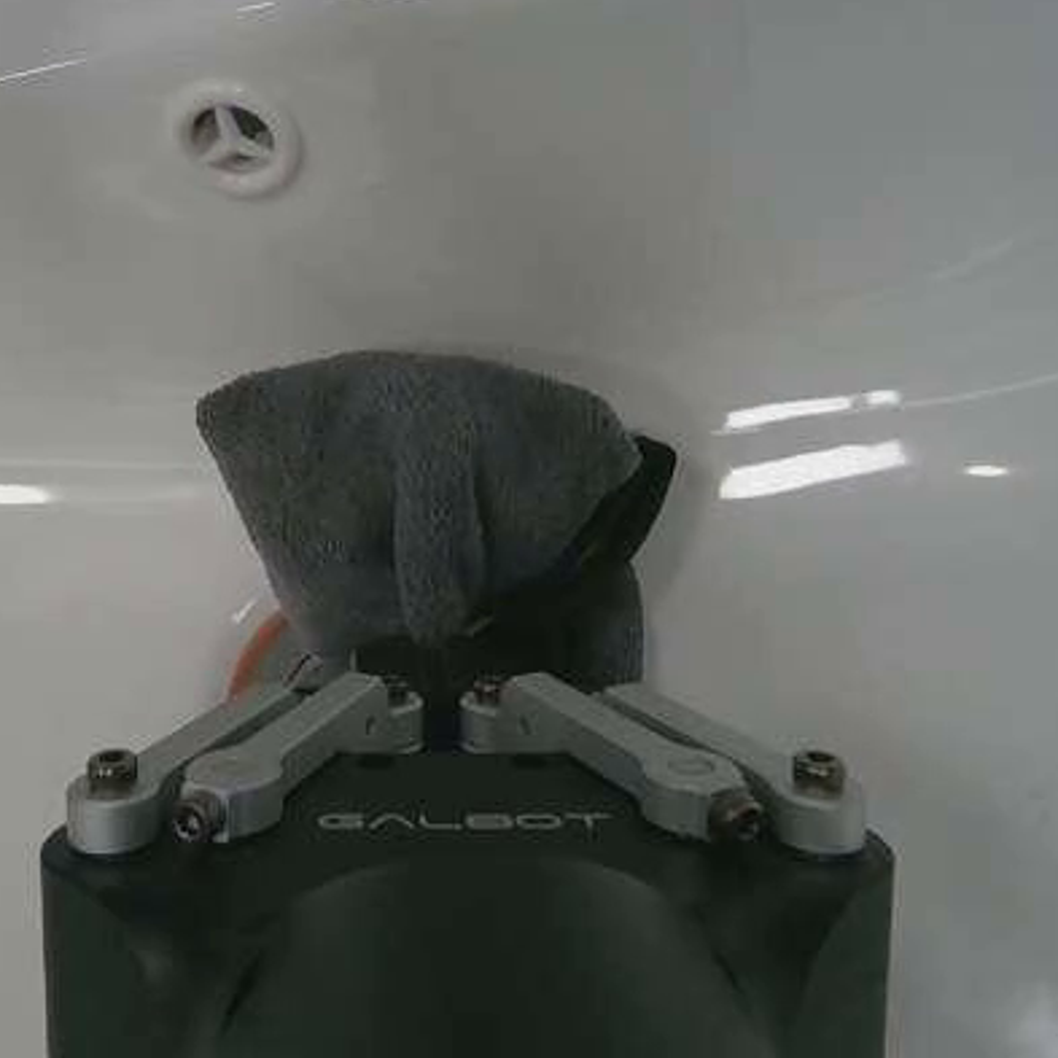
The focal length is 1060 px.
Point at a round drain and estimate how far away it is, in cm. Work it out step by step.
Location: (235, 135)
Opposite edges: (191, 90), (284, 183)
Size in pixels = sqrt((284 - 191)**2 + (183 - 90)**2) = 132 px
True size ~ 2.8 cm
Depth = focal length * true size / size in pixels = 1060 * 2.8 / 132 = 22.5 cm
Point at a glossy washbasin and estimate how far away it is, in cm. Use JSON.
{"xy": [808, 130], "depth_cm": 20.2}
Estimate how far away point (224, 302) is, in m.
0.265
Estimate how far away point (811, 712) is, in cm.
23.2
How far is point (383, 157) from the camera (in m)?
0.227
